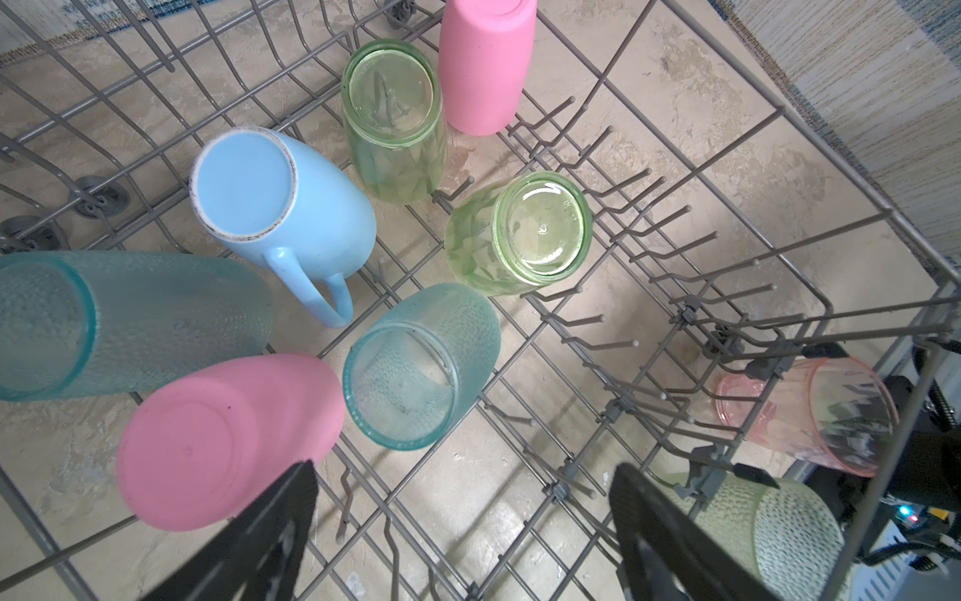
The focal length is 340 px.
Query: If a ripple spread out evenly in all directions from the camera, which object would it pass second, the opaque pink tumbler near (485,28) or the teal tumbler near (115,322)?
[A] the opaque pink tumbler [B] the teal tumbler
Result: A
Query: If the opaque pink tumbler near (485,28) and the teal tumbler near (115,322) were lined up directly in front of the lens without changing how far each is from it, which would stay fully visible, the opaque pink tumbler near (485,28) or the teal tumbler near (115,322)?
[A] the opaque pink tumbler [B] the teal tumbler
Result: B
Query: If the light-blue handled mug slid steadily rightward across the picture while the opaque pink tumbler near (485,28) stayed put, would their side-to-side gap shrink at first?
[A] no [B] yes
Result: B
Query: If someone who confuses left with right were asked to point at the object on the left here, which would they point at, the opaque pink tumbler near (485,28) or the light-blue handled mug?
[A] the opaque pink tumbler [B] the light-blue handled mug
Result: A
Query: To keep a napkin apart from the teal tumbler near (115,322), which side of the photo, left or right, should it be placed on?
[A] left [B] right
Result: B
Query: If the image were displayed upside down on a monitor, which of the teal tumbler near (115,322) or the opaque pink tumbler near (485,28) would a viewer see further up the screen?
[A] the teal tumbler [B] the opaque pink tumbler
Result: A
